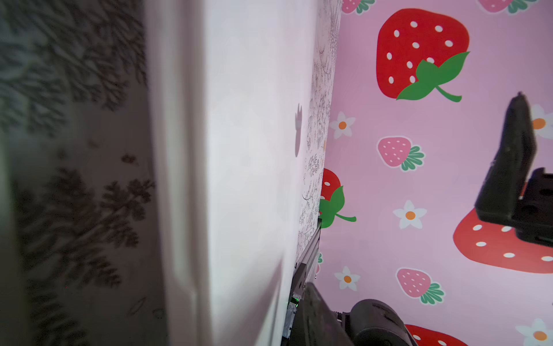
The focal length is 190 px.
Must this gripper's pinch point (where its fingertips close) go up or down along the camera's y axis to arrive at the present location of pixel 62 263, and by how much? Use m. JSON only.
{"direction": "up", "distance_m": 0.030}

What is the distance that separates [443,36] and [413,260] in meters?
0.461

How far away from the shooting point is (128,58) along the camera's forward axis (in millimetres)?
57

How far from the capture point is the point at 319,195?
1.438 feet

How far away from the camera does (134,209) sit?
2.50 inches

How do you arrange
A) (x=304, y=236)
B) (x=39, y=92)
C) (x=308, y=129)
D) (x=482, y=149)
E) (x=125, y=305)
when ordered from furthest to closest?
(x=482, y=149), (x=304, y=236), (x=308, y=129), (x=125, y=305), (x=39, y=92)

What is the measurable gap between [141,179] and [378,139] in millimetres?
510

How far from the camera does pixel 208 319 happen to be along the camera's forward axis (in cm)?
7.3

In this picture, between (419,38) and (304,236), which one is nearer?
(304,236)

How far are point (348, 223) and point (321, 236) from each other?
79 millimetres

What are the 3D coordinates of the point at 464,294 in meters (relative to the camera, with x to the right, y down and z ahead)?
(0.420, 0.231, 0.415)

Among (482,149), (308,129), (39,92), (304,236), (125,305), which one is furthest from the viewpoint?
(482,149)

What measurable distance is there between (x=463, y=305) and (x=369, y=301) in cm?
37.2

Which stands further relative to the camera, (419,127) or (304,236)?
(419,127)

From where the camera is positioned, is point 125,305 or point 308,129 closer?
point 125,305

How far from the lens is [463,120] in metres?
0.402

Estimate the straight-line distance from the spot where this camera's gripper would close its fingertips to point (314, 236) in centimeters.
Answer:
37.3

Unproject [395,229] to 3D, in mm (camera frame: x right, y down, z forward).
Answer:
(300, 110, 459)

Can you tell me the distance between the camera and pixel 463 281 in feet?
1.360

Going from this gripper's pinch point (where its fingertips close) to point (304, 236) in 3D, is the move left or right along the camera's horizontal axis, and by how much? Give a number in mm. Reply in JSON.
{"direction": "right", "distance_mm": 60}

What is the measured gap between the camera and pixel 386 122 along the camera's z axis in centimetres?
45.6

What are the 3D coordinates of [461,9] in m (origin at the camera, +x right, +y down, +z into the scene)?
(0.392, -0.325, 0.395)

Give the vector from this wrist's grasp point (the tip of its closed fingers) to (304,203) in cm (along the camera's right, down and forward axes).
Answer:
(5.5, -1.4, 21.2)

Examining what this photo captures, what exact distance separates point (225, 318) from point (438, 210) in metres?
0.519

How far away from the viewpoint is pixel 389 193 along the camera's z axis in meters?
0.461

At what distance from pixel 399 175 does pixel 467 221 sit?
152 millimetres

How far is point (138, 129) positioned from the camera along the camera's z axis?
0.061m
